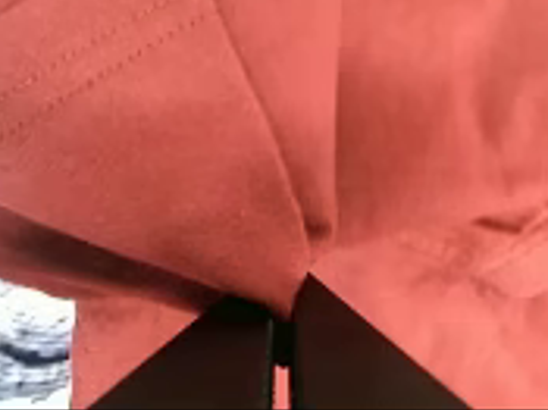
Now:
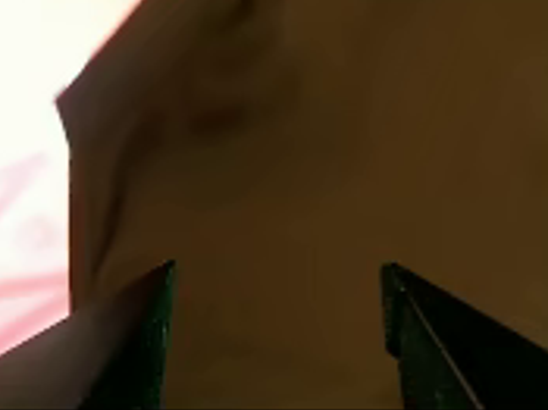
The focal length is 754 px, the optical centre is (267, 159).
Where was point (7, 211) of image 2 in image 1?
out of view
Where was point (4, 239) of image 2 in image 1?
out of view
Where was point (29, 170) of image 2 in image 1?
out of view
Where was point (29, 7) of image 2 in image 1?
out of view
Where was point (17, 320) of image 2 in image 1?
out of view
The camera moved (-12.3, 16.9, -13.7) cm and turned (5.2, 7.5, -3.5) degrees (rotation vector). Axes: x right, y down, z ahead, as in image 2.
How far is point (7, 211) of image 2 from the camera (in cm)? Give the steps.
Match in image 1: out of view, so can't triangulate
Estimated depth ≈ 28.8 cm
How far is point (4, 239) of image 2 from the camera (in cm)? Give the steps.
Match in image 1: out of view, so can't triangulate
Estimated depth ≈ 29.0 cm
